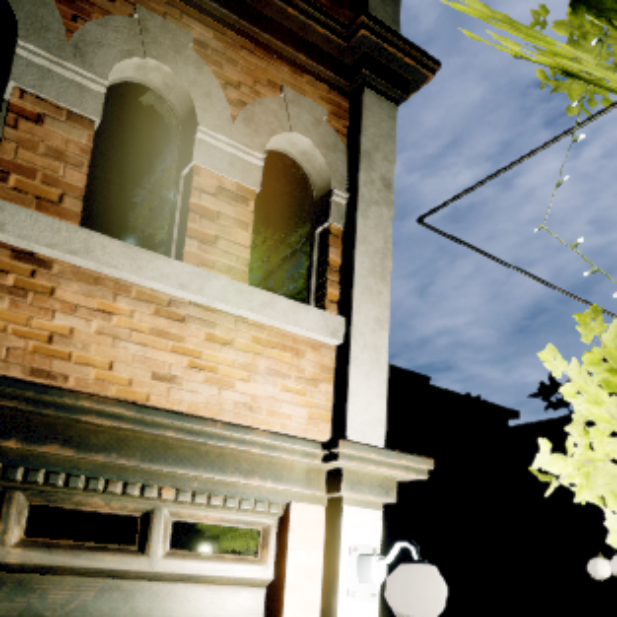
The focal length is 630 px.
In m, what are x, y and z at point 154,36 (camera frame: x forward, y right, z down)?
(3.88, -0.88, -1.48)

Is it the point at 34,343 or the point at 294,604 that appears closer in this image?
the point at 34,343

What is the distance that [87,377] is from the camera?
120 inches

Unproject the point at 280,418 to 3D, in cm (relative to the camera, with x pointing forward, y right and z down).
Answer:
(361, -16, 66)

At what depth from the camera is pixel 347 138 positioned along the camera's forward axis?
4.62 metres

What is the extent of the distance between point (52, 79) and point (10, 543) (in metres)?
2.32

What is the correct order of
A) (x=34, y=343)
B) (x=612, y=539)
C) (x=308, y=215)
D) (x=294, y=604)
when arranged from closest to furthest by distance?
(x=612, y=539), (x=34, y=343), (x=294, y=604), (x=308, y=215)

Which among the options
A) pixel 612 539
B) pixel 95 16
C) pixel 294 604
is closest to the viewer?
pixel 612 539

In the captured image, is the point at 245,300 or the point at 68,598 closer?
the point at 68,598

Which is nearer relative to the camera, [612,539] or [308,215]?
[612,539]

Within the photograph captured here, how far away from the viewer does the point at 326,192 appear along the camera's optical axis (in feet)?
14.5

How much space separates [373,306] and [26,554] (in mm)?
2465

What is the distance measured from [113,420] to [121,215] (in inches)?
50.4

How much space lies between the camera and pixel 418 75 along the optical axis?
4830 millimetres

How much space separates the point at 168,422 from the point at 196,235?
1.15 m

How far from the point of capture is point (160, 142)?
12.9 feet

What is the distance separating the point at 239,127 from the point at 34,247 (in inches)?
61.1

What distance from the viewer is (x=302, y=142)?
440 centimetres

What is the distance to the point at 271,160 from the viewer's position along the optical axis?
14.4 feet

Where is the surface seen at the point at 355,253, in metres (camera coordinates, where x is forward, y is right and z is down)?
(4.13, 0.29, -0.31)

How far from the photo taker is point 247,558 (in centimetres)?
338

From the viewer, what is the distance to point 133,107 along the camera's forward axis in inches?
153

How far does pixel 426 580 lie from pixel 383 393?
1263 millimetres
